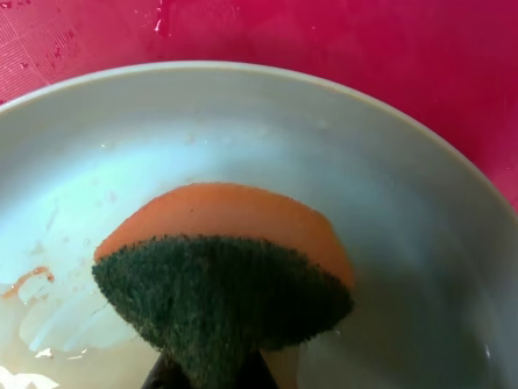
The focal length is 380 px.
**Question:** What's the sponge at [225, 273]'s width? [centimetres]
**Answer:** 5.2 centimetres or so.

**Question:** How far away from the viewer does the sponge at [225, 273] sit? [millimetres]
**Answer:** The camera is 75 millimetres from the sponge at [225, 273].

